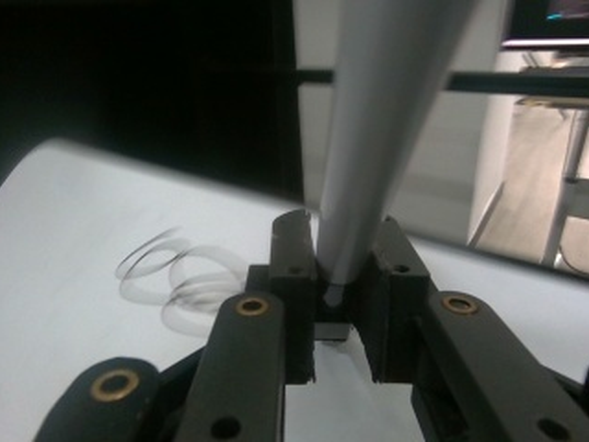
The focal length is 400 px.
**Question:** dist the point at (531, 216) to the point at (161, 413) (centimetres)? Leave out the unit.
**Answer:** 221.5

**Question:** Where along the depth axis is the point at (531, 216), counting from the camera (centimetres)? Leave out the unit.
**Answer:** 193.7

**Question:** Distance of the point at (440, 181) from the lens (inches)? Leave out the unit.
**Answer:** 61.9

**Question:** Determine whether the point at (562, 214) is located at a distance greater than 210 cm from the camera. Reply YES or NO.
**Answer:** NO

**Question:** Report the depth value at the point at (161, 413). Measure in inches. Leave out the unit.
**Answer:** 2.3

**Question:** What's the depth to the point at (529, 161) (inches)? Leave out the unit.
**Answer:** 101.8

